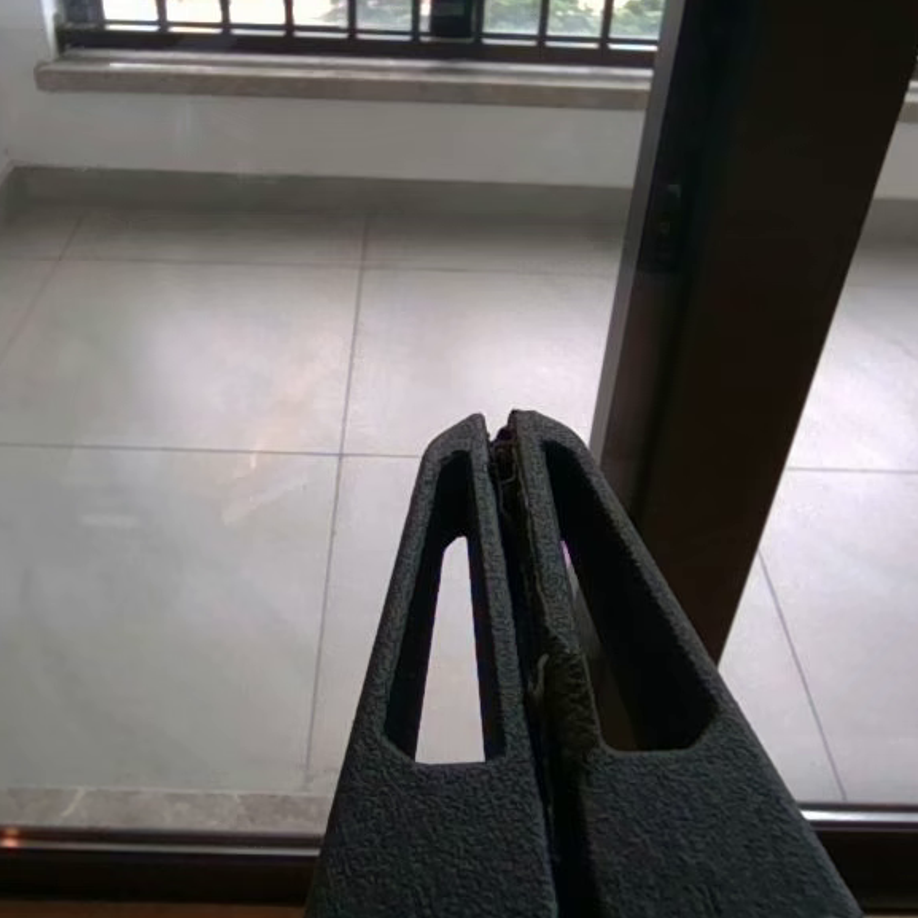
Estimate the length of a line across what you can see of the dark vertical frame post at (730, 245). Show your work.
Real size ≈ 12.2 cm
Endpoints: (630, 214), (843, 281)
Size in the image = sqrt((843 - 630)^2 + (281 - 214)^2) = 223 px
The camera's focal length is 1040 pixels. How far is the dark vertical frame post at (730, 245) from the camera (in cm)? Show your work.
Distance = focal length * real size / size in the image = 1040 * 12.2 / 223 = 56.9 cm
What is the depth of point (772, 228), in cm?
54.8
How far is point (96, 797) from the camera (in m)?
1.120
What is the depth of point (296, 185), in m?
2.195
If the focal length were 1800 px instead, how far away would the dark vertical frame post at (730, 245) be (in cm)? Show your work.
Distance = focal length * real size / size in the image = 1800 * 12.2 / 223 = 98.5 cm
